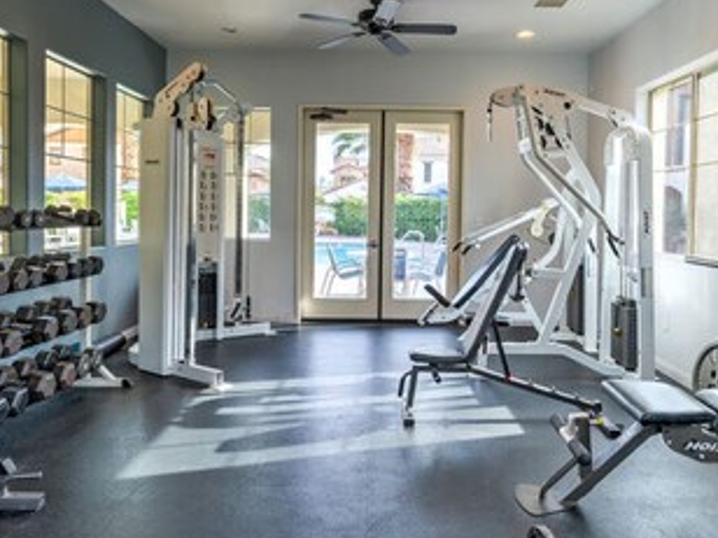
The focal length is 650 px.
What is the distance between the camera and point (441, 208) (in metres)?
6.97

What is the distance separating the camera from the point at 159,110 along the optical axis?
4618 mm

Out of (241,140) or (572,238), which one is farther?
(241,140)

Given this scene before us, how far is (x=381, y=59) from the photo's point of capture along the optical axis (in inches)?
263

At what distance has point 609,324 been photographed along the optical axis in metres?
4.96

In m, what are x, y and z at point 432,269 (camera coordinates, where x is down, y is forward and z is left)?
(-0.02, 7.05, -0.81)

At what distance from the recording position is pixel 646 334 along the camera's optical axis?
13.3 ft

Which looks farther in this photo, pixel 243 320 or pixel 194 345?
pixel 243 320

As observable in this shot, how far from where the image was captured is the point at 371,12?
4717 millimetres

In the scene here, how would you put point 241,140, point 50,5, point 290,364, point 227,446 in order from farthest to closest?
point 241,140
point 290,364
point 50,5
point 227,446

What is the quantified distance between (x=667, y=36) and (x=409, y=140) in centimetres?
287

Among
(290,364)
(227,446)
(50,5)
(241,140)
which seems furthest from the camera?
(241,140)

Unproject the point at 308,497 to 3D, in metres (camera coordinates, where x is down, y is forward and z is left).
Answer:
(0.96, 2.86, 0.21)

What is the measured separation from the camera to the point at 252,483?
3.01 m

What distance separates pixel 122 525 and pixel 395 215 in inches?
190

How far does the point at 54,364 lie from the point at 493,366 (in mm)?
3053

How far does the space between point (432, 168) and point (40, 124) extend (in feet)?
12.7

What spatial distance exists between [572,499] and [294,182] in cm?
487

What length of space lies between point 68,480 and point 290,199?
422cm

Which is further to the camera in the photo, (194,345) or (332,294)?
(332,294)

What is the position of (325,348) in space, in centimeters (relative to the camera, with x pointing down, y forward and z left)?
(68, 585, 29)

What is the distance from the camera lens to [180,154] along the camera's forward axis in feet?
15.3

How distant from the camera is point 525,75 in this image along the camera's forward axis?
21.7 feet
